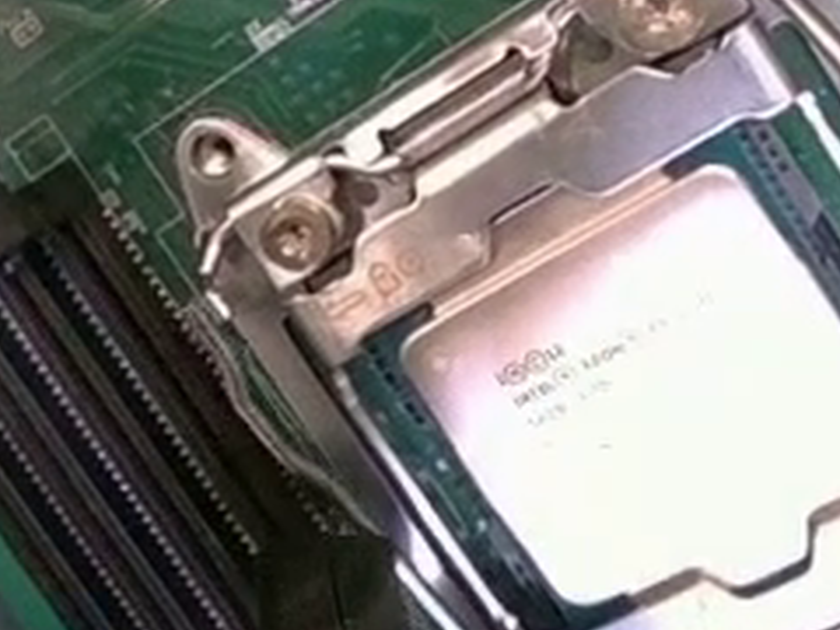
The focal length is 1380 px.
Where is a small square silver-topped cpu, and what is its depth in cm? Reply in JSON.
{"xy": [652, 393], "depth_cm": 14.9}
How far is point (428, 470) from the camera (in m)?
0.163
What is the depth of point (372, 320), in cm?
15.6
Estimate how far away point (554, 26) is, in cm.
14.4
